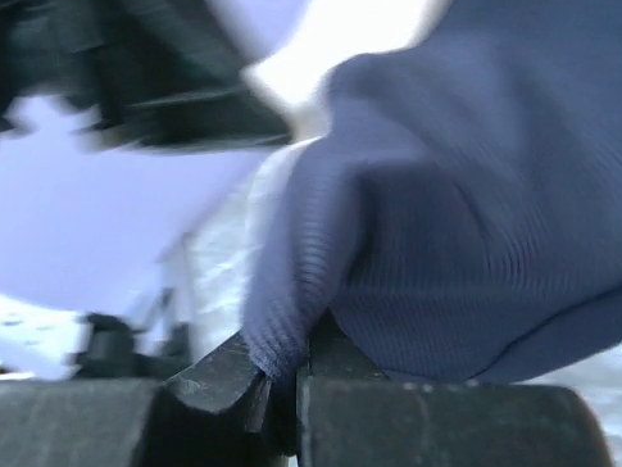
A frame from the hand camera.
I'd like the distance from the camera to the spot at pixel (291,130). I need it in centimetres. 20.8 centimetres
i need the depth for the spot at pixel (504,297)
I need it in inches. 6.0 inches
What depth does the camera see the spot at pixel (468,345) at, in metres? 0.153 metres
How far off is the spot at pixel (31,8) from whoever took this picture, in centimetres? 25.9 centimetres
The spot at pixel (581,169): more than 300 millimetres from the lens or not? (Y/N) N
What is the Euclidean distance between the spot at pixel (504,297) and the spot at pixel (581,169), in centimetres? 5.0 centimetres
